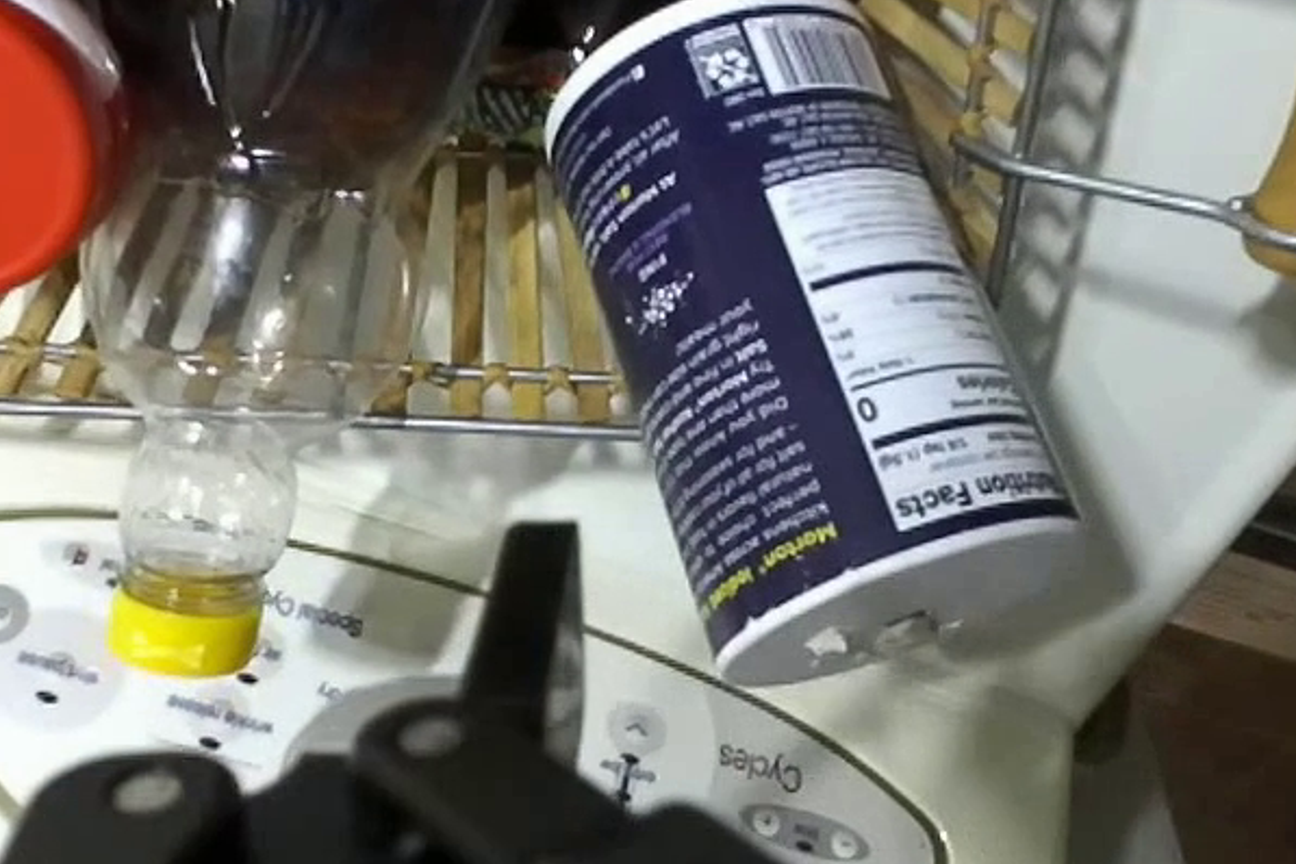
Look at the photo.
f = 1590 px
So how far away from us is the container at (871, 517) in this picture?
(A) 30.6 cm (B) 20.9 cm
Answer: A
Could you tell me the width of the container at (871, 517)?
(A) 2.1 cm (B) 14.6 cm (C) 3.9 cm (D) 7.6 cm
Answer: D
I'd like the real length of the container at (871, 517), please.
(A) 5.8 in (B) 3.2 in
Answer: A
